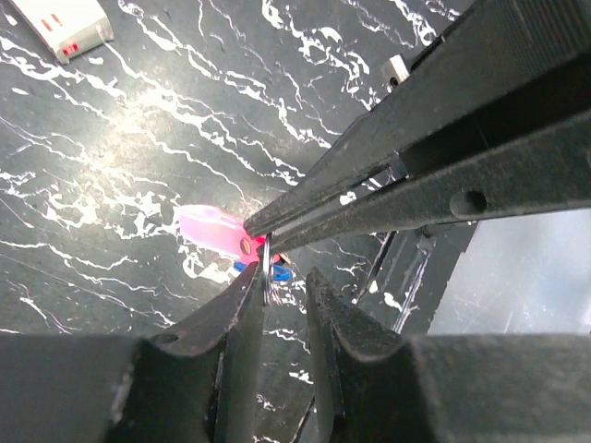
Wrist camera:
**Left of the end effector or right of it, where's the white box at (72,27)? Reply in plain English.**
The white box at (72,27)? left.

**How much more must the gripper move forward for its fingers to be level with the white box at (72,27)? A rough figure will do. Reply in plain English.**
About 9 inches, forward only.

